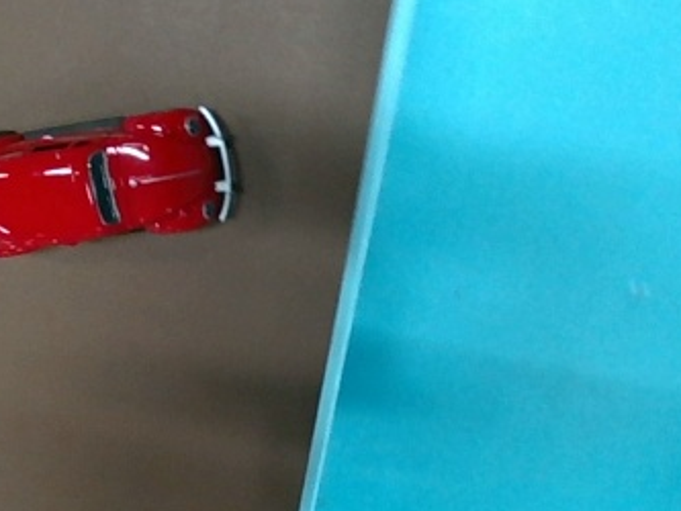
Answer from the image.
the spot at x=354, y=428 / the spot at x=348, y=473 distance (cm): 2
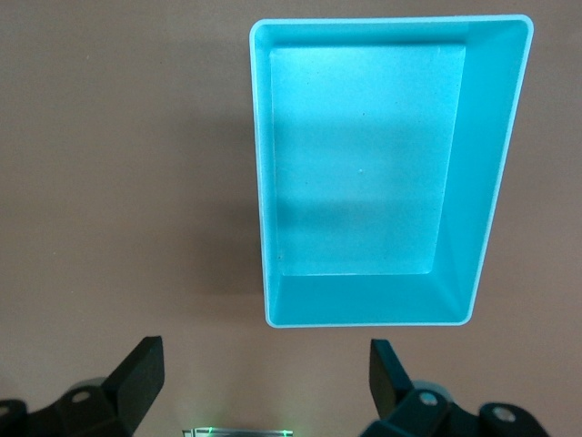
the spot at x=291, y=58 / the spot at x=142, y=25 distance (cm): 17
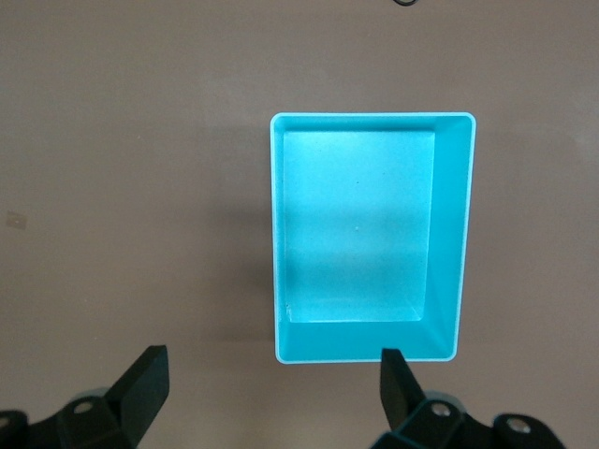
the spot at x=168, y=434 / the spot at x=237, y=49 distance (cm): 63
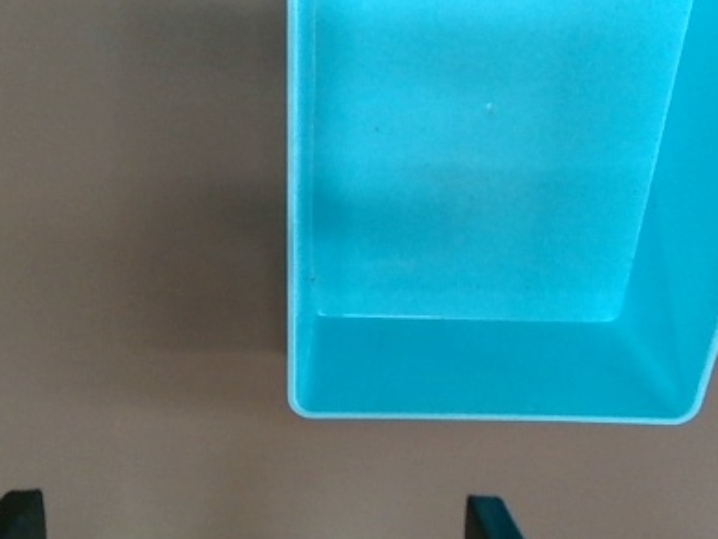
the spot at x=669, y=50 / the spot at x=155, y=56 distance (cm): 31
